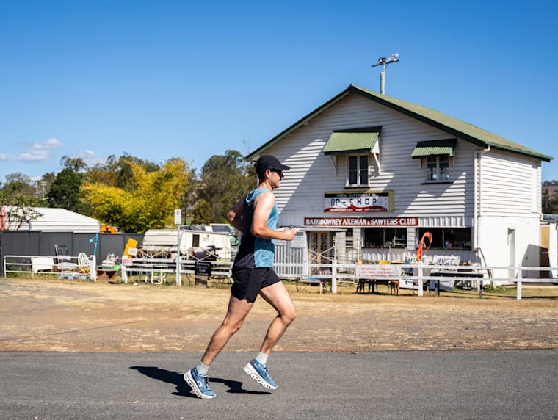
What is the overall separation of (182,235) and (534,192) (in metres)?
16.7

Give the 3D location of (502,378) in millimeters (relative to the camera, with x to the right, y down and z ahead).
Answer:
(2363, 1781, 6945)

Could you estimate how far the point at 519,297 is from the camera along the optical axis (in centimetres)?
1839

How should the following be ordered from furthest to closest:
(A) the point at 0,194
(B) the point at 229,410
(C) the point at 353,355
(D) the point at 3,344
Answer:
1. (A) the point at 0,194
2. (D) the point at 3,344
3. (C) the point at 353,355
4. (B) the point at 229,410

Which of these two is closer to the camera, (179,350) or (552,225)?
(179,350)

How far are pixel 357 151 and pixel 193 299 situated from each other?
10.8 m

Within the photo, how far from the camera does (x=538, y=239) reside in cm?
2802

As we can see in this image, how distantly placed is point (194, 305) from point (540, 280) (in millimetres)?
9669

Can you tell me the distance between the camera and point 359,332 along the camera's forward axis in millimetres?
11547

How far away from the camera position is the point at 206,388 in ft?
19.6

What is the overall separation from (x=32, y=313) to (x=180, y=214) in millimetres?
8996

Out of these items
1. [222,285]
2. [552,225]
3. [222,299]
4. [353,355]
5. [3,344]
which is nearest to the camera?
[353,355]

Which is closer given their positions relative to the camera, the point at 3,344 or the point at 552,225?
the point at 3,344

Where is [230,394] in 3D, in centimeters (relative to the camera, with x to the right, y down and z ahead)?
(-46, 174, 618)

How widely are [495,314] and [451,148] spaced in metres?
11.2

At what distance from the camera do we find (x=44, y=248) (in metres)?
31.0

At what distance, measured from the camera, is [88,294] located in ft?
64.5

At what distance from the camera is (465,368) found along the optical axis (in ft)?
24.9

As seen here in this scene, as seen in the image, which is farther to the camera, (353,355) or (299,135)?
(299,135)

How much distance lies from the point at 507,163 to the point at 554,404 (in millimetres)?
21465

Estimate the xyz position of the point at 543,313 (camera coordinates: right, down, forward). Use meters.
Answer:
(5.93, 2.31, 14.72)

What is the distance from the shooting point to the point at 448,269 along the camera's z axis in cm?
2133

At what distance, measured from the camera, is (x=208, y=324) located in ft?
42.7
